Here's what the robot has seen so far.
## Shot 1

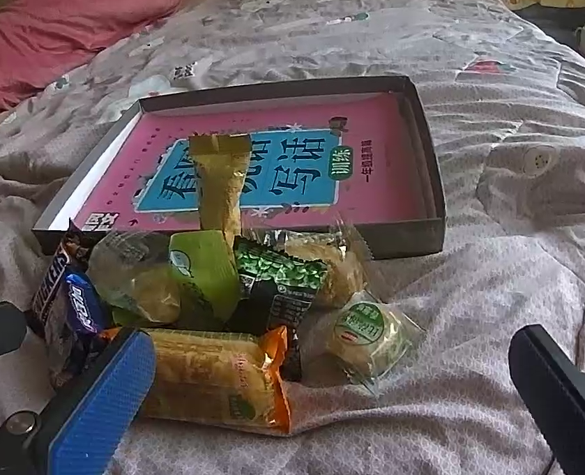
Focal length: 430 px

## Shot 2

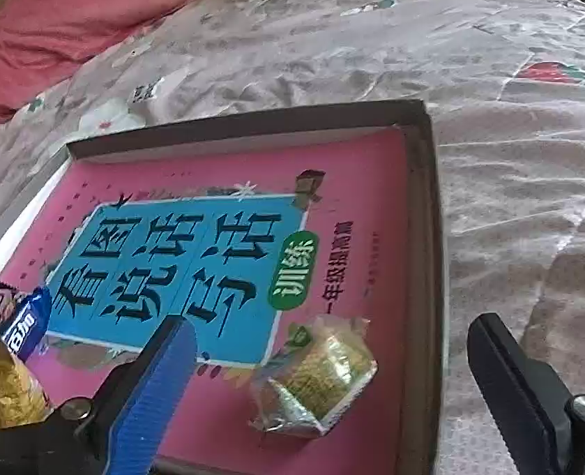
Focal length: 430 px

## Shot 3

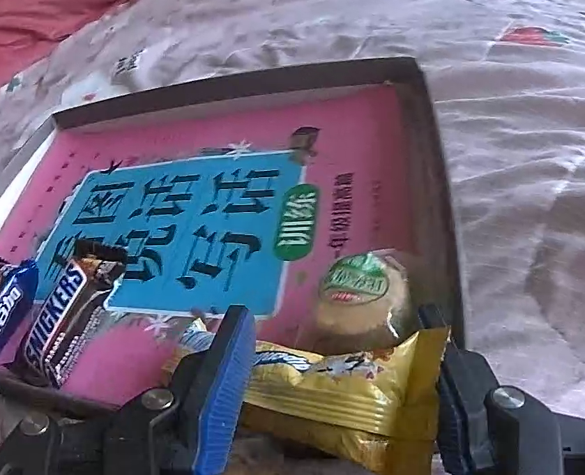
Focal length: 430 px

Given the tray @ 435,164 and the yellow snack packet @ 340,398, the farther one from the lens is the tray.
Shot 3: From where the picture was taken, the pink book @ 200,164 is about 264 mm away.
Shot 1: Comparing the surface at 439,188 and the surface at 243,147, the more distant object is the surface at 439,188.
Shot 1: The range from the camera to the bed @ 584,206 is 279 mm.
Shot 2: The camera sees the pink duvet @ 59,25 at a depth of 645 mm.
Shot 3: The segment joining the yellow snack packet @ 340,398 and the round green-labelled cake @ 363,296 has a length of 46 mm.
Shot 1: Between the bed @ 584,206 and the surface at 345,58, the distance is 414 mm.
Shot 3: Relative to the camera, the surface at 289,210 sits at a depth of 219 mm.
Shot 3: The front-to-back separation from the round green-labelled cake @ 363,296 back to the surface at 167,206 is 104 mm.
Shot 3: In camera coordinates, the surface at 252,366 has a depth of 111 mm.
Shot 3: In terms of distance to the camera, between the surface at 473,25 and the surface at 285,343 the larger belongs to the surface at 473,25.
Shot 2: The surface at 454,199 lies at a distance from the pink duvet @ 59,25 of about 772 mm.
